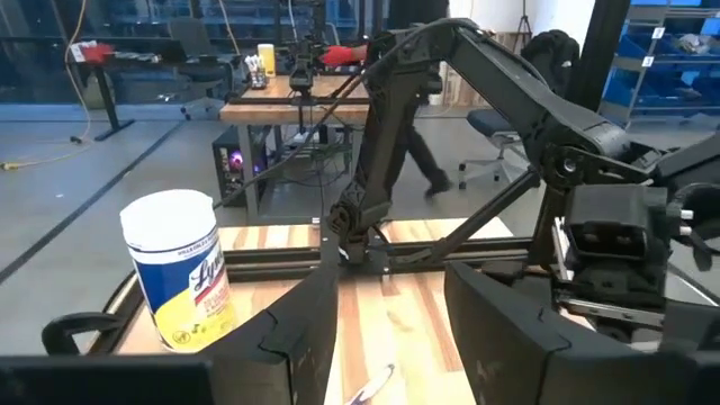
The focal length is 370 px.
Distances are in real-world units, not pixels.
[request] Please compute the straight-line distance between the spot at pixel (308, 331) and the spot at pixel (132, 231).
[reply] 44 cm
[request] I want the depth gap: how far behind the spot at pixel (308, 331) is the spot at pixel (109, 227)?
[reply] 231 cm
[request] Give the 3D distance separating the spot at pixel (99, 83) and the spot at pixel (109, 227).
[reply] 227 cm
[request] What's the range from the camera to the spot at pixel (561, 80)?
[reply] 236 cm
